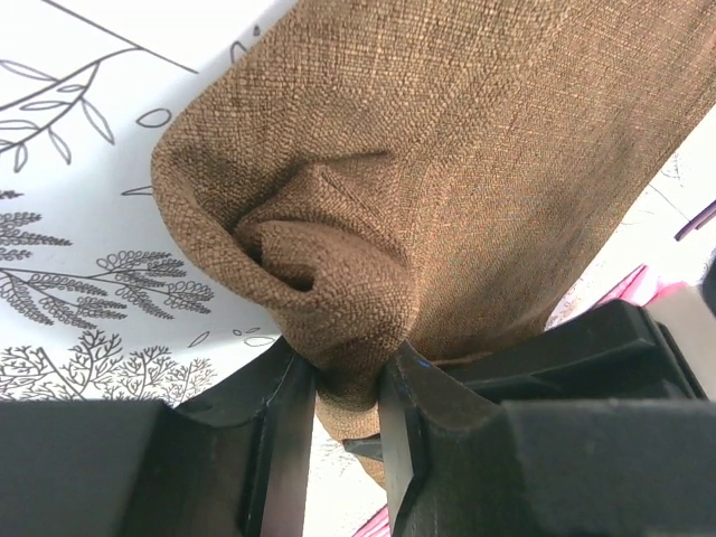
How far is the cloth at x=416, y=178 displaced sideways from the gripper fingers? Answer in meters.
Right 0.022 meters
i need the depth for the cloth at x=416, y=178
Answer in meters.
0.133 meters
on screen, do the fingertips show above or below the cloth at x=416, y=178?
Below
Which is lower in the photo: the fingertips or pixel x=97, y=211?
The fingertips
